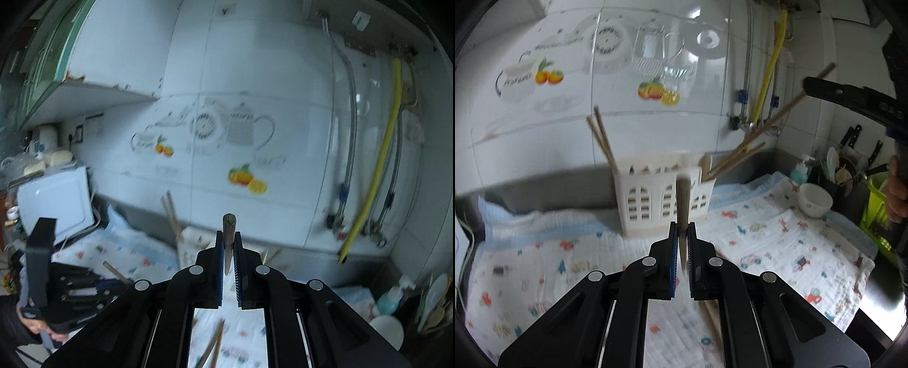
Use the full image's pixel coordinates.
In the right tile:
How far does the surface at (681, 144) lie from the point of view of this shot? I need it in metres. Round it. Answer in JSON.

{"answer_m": 0.44}

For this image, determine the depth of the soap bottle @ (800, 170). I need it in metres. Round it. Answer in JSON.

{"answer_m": 0.50}

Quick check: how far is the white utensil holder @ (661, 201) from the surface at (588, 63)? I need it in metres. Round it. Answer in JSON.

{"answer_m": 0.31}

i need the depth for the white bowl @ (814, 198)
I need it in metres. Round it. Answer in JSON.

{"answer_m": 0.45}

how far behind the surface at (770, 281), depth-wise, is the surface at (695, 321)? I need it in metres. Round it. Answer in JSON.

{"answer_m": 0.13}

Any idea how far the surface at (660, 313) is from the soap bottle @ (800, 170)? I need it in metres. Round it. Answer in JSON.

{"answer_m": 0.57}

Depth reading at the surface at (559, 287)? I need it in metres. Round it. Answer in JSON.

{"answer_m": 0.19}

